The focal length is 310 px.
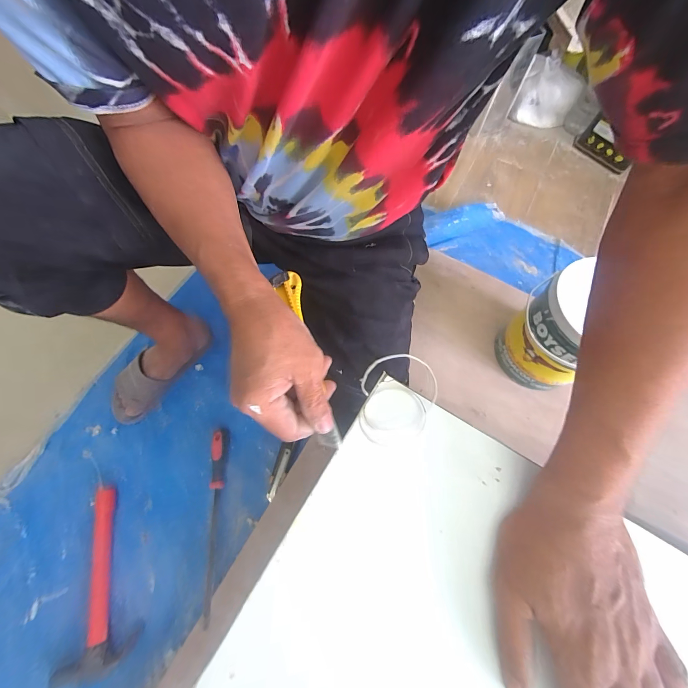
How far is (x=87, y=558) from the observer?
52.1cm

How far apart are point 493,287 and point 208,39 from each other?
697mm

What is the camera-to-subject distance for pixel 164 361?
0.589m

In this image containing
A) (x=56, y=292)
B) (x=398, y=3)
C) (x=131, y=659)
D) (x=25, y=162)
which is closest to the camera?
(x=398, y=3)

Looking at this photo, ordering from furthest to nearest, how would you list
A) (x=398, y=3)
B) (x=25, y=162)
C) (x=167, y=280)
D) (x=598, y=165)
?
(x=598, y=165) > (x=167, y=280) > (x=25, y=162) > (x=398, y=3)

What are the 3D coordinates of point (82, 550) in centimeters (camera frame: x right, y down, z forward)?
(-45.0, 35.5, 52.7)

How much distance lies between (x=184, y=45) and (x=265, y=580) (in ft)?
1.163

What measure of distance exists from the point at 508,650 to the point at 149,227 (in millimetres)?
485

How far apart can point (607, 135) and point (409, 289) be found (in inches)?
36.32

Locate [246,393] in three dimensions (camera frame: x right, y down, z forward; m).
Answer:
(-0.072, 0.037, 0.228)

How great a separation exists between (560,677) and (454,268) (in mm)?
687

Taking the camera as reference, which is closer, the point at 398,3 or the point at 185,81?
the point at 398,3

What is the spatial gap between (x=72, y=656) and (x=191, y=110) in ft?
2.571

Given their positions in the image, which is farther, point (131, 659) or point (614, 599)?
point (131, 659)

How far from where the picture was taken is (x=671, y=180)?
184 millimetres

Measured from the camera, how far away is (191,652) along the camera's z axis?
18.16 inches

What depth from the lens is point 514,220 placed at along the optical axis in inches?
33.18

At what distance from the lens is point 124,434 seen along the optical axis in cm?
61.9

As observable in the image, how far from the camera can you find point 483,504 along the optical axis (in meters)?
0.245

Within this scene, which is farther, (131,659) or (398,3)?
(131,659)

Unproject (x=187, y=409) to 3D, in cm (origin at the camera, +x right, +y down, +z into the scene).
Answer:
(-32.9, 13.7, 64.3)

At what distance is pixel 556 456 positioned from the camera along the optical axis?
0.222 m

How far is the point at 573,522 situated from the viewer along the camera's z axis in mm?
202
